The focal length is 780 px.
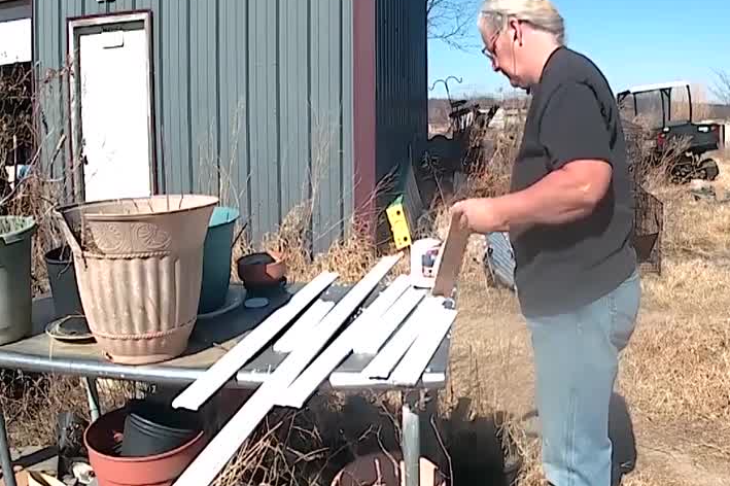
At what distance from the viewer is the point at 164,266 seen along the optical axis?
87.3 inches

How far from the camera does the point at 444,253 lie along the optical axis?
2405 millimetres

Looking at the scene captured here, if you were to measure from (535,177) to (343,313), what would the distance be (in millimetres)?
959

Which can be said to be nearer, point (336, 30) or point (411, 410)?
point (411, 410)

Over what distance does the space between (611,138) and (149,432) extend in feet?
5.55

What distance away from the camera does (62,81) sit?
7121mm

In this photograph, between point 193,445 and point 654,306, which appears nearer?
point 193,445

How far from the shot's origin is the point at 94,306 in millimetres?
2274

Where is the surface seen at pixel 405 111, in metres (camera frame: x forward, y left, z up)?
(8.99, -0.47, 1.51)

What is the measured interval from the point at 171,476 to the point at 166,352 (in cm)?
44

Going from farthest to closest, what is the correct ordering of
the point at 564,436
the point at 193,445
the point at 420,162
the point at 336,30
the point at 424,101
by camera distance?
the point at 424,101 > the point at 420,162 > the point at 336,30 > the point at 193,445 > the point at 564,436

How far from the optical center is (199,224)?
90.2 inches

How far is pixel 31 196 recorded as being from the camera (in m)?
4.18

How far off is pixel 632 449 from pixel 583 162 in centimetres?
213

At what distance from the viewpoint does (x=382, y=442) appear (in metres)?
3.05

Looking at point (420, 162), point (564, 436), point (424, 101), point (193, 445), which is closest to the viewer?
point (564, 436)

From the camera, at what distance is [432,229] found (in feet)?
24.5

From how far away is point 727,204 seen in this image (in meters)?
11.9

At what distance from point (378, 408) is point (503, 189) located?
4813mm

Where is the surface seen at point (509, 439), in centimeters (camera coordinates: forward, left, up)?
(315, -58, -79)

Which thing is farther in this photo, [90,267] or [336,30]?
[336,30]

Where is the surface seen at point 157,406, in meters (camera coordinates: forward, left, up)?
(2.68, 0.70, -0.55)

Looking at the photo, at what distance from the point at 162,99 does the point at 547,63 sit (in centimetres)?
536
